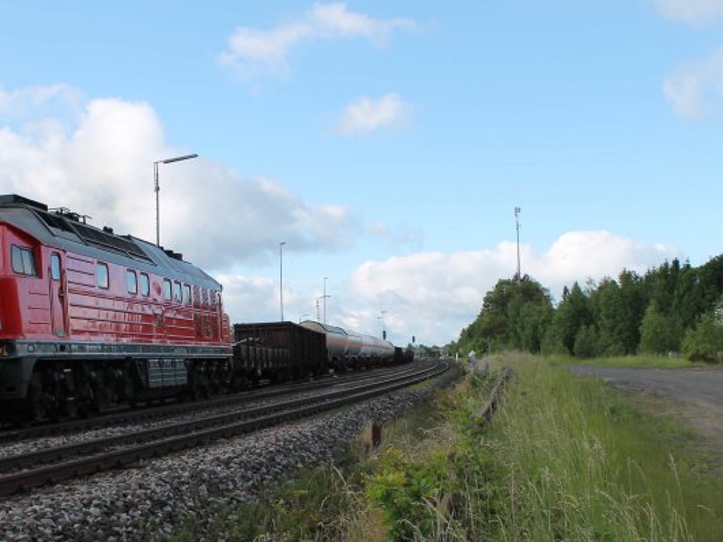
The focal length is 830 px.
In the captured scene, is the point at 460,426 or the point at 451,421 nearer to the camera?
the point at 460,426

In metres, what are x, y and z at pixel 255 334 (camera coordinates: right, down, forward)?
(-4.39, 2.64, 33.72)

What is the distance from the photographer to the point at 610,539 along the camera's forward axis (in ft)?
13.9

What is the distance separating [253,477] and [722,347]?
2012 inches

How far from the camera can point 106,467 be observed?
394 inches

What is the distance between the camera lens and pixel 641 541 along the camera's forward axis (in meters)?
3.93

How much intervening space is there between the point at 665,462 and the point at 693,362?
1978 inches

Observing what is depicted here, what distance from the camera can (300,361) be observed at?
3640 cm

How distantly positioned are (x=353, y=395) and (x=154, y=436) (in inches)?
430

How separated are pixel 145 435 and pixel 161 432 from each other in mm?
499

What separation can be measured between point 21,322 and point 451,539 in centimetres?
1057

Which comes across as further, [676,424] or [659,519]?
[676,424]

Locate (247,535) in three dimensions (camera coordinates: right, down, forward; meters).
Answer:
(-1.13, 2.61, 7.90)

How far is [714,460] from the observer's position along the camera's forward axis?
10346mm

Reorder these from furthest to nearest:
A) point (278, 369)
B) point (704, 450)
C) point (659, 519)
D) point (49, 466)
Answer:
1. point (278, 369)
2. point (704, 450)
3. point (49, 466)
4. point (659, 519)

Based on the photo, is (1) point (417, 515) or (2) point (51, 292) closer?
(1) point (417, 515)

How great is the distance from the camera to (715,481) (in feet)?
28.4

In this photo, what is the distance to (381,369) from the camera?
5742 centimetres

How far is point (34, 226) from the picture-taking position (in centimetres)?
1433

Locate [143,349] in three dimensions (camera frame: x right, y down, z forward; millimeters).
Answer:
(-4973, 1799, 18547)

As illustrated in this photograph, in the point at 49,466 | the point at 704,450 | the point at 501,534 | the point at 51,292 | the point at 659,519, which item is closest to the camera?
the point at 501,534

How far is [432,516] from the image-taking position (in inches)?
192

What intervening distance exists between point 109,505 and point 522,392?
34.8ft
